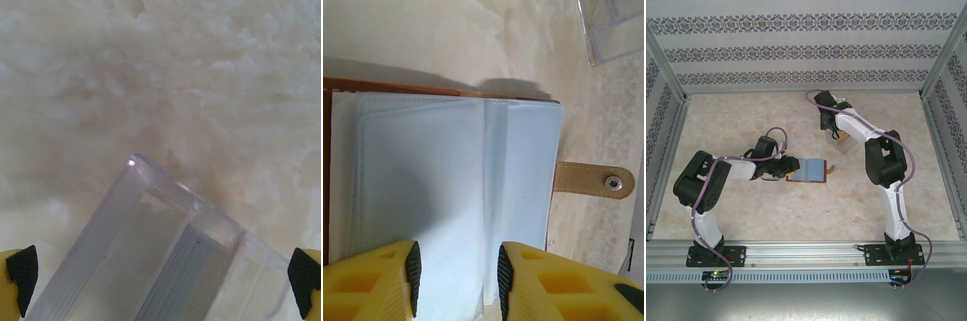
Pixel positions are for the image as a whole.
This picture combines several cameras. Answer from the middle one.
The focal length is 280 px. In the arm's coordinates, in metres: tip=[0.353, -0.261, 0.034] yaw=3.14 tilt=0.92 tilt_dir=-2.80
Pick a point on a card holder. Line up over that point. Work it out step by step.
Card holder: at (426, 184)
Going straight down, the gripper lands at: (438, 245)
Error right in the image ≈ -0.006 m
Error up in the image ≈ 0.023 m
Image right, in the arm's axes = (cos(yaw), sin(yaw)) = (cos(3.14), sin(3.14)) = (-1.000, 0.002)
Image up, in the arm's axes = (-sin(yaw), cos(yaw)) = (-0.002, -1.000)
Move = error right · image right + error up · image up = -0.006 · (-1.000, 0.002) + 0.023 · (-0.002, -1.000) = (0.006, -0.023) m
New position = tip + move = (0.353, -0.261) + (0.006, -0.023) = (0.359, -0.284) m
Length of the move = √(0.006² + (-0.023)²) = 0.024 m
Already lined up (within 0.02 m)? 0.024 ≥ 0.02, so no
